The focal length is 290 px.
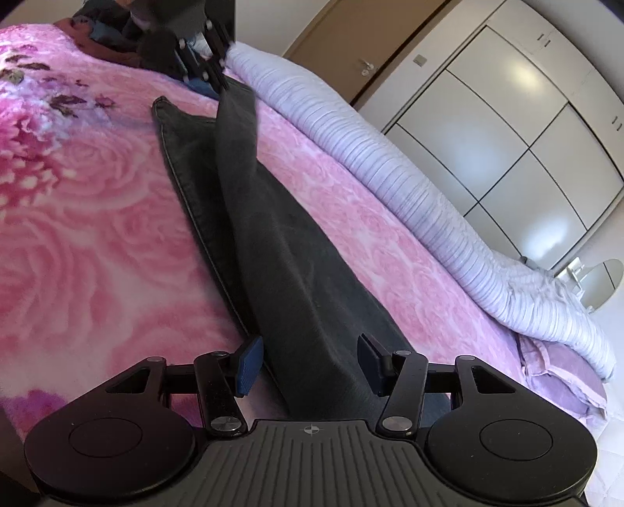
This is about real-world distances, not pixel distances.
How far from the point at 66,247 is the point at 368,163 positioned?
0.75m

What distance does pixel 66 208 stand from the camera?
6.35 inches

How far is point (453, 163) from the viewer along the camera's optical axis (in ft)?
6.01

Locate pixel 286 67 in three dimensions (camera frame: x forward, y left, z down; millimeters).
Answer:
(827, 81, -694)

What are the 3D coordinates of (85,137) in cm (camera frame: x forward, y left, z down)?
(21.5, 23.5, -13.8)

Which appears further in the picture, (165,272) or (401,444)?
(165,272)

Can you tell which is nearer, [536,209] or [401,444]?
[401,444]

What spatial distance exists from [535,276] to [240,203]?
1.25 meters

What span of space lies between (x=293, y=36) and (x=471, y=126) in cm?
156.5

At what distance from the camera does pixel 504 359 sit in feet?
2.10

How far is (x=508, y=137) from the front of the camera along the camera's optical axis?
5.207 ft

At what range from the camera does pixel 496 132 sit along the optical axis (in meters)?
1.61

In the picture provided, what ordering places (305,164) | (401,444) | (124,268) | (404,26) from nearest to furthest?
(401,444)
(124,268)
(305,164)
(404,26)

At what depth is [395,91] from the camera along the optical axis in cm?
179.6

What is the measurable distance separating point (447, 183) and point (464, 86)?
0.78m

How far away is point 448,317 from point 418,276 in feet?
0.36

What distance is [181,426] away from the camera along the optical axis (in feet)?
0.17

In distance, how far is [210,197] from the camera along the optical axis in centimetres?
27.7

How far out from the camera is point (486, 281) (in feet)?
2.39

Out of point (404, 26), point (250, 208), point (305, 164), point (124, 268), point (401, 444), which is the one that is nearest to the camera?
point (401, 444)

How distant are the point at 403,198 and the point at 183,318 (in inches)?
27.53

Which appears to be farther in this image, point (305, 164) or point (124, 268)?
point (305, 164)

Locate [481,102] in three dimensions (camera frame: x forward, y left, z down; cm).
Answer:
(157.9, -124.4, -120.3)
